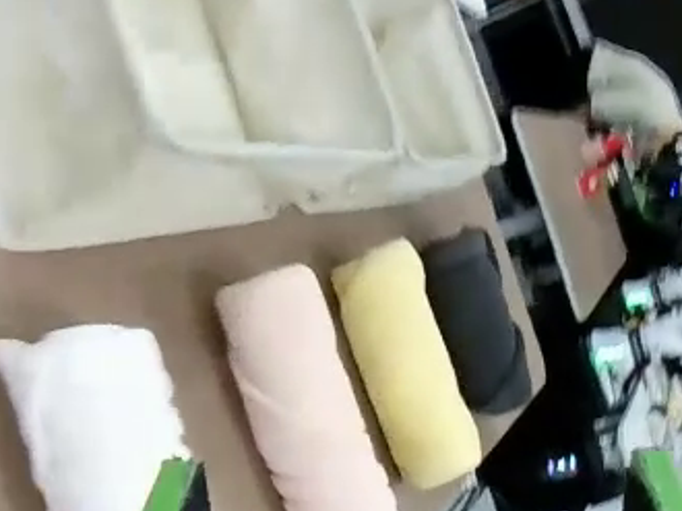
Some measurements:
To reach the white terry towel at column 89, row 387, the yellow towel at column 430, row 429 would have to move horizontally in the image, toward the left.
Pushing the yellow towel at column 430, row 429 to the white terry towel at column 89, row 387 moves it, in depth from the camera, closer
